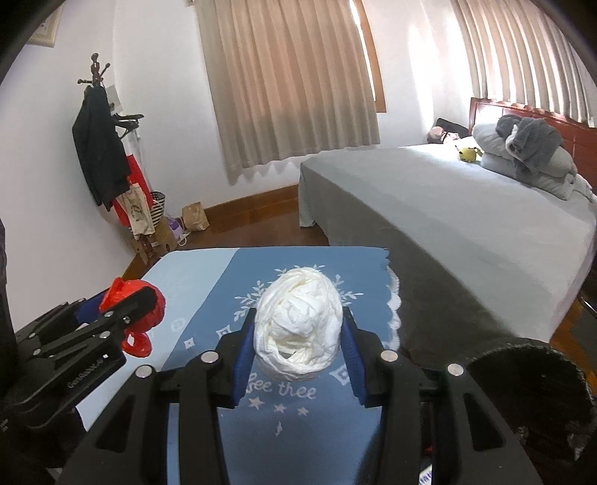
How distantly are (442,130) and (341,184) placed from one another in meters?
2.065

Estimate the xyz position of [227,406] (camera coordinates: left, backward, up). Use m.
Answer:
(0.025, -0.063, -0.052)

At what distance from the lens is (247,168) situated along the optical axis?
2.021m

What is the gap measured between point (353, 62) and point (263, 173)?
1.476 m

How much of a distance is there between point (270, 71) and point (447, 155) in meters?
1.637

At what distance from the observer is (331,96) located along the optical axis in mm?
1755

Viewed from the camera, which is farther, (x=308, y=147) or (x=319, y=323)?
(x=308, y=147)

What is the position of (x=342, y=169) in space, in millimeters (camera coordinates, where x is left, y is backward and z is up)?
(-231, -1163, 454)

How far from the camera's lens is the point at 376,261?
1.346 feet

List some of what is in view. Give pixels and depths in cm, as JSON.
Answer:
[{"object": "red ball", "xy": [154, 316], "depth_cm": 14.9}, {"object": "white plastic bag ball", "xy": [299, 328], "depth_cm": 9.7}]

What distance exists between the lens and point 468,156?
119.3cm

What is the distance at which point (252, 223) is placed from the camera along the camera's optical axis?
2.051 m

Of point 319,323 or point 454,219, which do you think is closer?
point 319,323

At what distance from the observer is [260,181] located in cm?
213.5

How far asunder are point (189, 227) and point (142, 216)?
2.645 ft

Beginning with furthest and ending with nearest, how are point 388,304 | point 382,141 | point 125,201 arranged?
point 382,141 → point 125,201 → point 388,304

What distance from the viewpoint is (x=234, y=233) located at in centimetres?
192.0

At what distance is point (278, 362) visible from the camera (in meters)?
0.095
